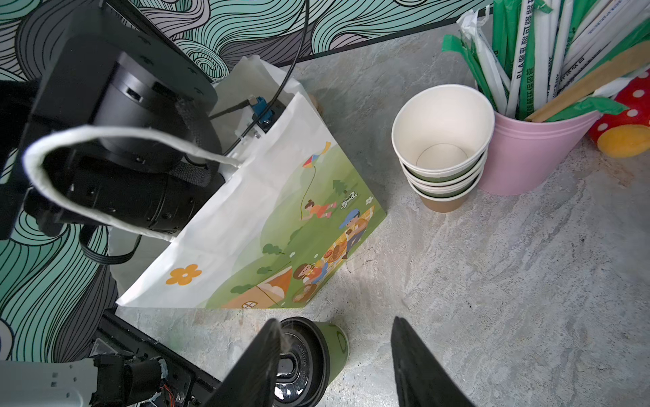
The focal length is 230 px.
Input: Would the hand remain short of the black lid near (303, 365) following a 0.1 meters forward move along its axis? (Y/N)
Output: N.
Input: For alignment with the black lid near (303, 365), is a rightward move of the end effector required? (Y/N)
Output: N.
